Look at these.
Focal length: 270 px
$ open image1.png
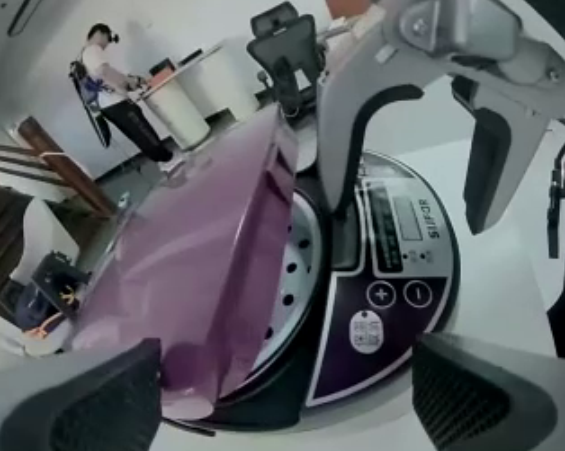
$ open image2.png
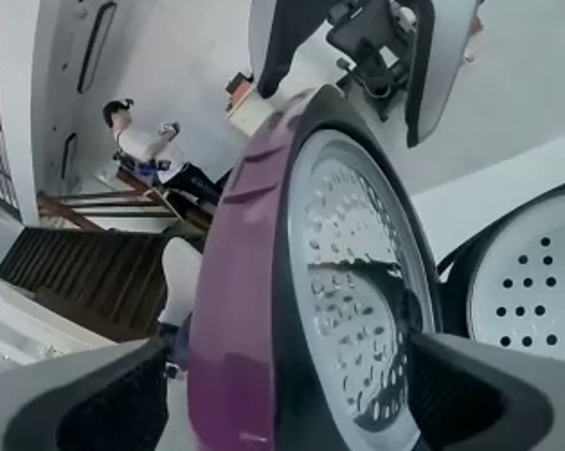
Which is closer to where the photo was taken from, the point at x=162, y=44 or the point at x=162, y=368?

The point at x=162, y=368

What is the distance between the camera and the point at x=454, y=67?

11.1cm

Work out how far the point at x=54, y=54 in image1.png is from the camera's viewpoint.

224.6cm

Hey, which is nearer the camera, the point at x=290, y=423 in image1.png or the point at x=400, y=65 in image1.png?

The point at x=400, y=65 in image1.png

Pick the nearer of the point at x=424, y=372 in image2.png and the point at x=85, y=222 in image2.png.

The point at x=424, y=372 in image2.png

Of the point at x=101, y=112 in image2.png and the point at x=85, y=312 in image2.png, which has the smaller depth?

The point at x=85, y=312 in image2.png

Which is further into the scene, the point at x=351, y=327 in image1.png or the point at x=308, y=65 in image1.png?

The point at x=308, y=65 in image1.png

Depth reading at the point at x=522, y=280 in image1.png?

26.9cm

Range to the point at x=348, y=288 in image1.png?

14.7cm

